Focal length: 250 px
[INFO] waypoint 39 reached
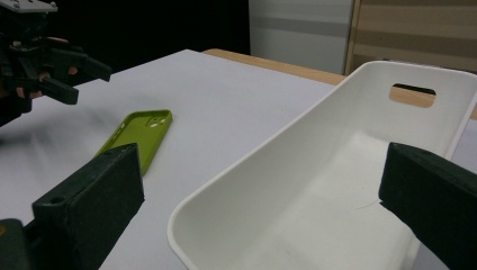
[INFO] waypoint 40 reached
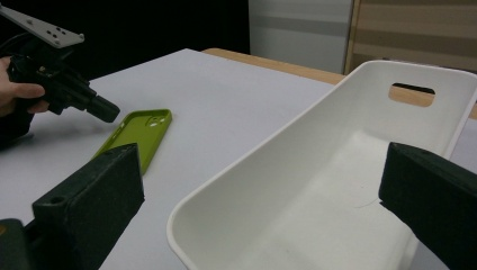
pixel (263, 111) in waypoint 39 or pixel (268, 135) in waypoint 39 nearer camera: pixel (268, 135) in waypoint 39
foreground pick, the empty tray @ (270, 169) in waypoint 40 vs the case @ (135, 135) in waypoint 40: the empty tray
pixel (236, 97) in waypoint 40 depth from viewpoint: 0.439 meters
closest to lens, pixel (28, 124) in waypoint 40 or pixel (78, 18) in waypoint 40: pixel (28, 124) in waypoint 40
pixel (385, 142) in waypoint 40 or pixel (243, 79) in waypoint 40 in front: pixel (385, 142) in waypoint 40
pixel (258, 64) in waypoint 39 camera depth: 0.614 meters
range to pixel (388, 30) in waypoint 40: 1.256 meters
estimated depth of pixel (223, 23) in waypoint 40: 1.579 meters
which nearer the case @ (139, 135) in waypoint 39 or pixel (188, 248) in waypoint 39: pixel (188, 248) in waypoint 39
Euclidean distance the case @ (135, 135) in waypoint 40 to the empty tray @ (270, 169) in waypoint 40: 0.253 meters
